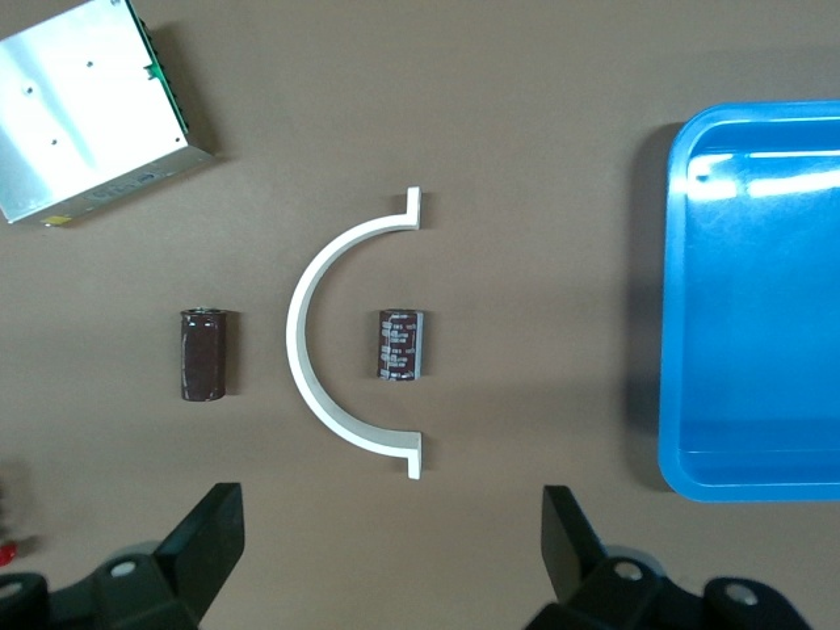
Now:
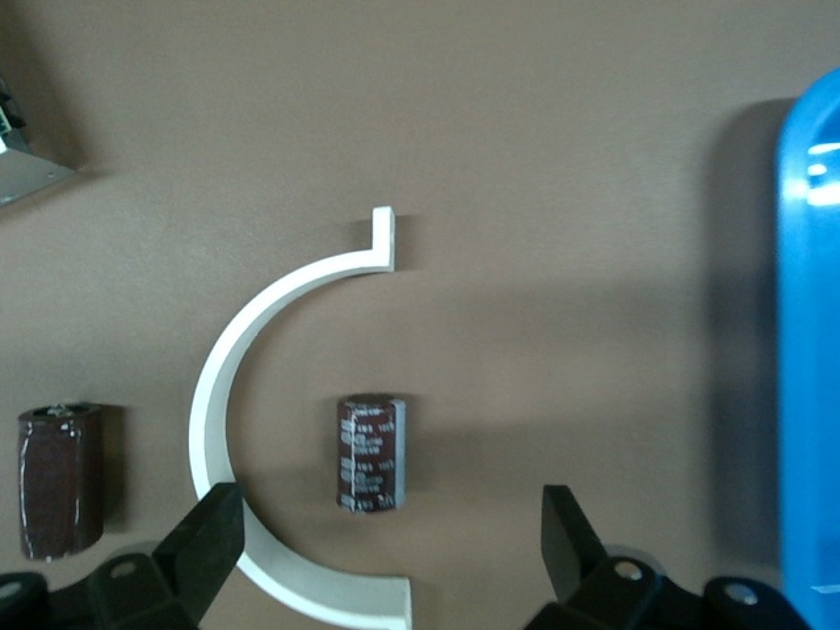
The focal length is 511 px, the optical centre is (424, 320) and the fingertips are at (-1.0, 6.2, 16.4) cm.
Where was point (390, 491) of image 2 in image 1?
[411, 368]
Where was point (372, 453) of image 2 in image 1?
[401, 342]
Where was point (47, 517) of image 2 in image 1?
[198, 375]
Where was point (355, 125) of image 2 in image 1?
[396, 131]
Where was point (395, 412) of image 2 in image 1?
[417, 318]
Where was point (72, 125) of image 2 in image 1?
[213, 126]
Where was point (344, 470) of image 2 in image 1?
[383, 353]
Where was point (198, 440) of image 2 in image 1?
[293, 331]
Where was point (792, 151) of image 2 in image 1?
[676, 162]
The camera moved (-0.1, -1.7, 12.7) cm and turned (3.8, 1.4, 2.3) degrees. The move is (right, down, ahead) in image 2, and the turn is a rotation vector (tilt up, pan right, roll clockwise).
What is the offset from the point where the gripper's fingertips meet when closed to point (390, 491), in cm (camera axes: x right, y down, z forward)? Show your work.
Same point in image 1: (411, 368)
Lens distortion: small
Corrected for the turn = (411, 368) rotated by (-3.8, -1.4, -2.3) degrees = (401, 403)
Disparity in y = 403 - 491 = -88 px
Pixels from centre = 403 - 320 = 83 px
Depth = (focal length × move down - pixels from centre × move ahead) / disparity = (511 × (-1.7) - 83 × 12.7) / (-88) = (-868.7 - 1054.1) / (-88) = -1922.8 / (-88) = 21.8 cm
Right of the camera = (x - centre x) × depth / focal length = (390 - 424) × 21.8 / 511 = -1.5 cm
Down from the camera = (y - centre y) × depth / focal length = (491 - 320) × 21.8 / 511 = 7.3 cm
Offset = (right, down, depth) - fingertips = (-1.5, 7.3, 21.8) - (-1.0, 6.2, 16.4) = (-0.5, 1.1, 5.4) cm
Is that point where the fingertips would close? no
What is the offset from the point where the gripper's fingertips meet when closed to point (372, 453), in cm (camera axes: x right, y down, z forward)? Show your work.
Same point in image 1: (401, 342)
Lens distortion: small
Corrected for the turn = (401, 342) rotated by (-3.8, -1.4, -2.3) degrees = (390, 377)
Disparity in y = 377 - 453 = -76 px
Pixels from centre = 377 - 320 = 57 px
Depth = (focal length × move down - pixels from centre × move ahead) / disparity = (511 × (-1.7) - 57 × 12.7) / (-76) = (-868.7 - 723.9) / (-76) = -1592.6 / (-76) = 21.0 cm
Right of the camera = (x - centre x) × depth / focal length = (372 - 424) × 21.0 / 511 = -2.1 cm
Down from the camera = (y - centre y) × depth / focal length = (453 - 320) × 21.0 / 511 = 5.5 cm
Offset = (right, down, depth) - fingertips = (-2.1, 5.5, 21.0) - (-1.0, 6.2, 16.4) = (-1.1, -0.7, 4.6) cm
Is that point where the fingertips would close? no
